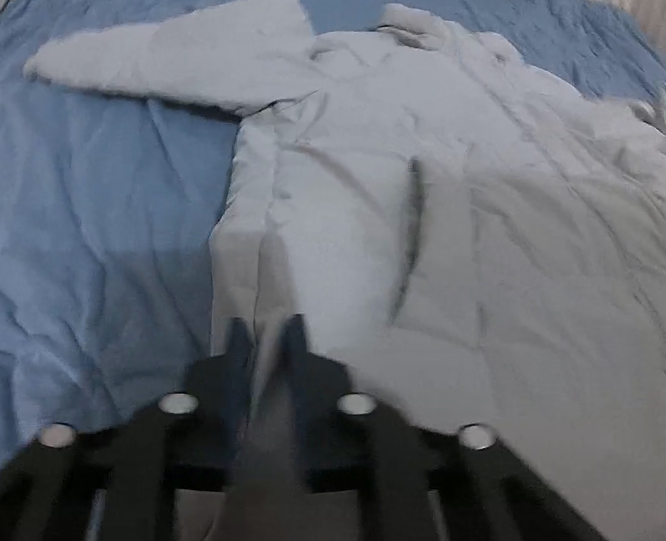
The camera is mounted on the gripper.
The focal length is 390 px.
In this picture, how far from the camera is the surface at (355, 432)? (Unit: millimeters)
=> Looks like 76 mm.
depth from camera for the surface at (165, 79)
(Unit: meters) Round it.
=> Its depth is about 0.33 m.
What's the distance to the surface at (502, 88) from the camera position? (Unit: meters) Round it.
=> The depth is 0.40 m.
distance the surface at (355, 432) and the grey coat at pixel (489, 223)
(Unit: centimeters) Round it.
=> It's about 21 cm.
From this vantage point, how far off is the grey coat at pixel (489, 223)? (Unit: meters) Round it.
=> The depth is 0.25 m.
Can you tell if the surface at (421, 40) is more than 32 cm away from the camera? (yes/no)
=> yes
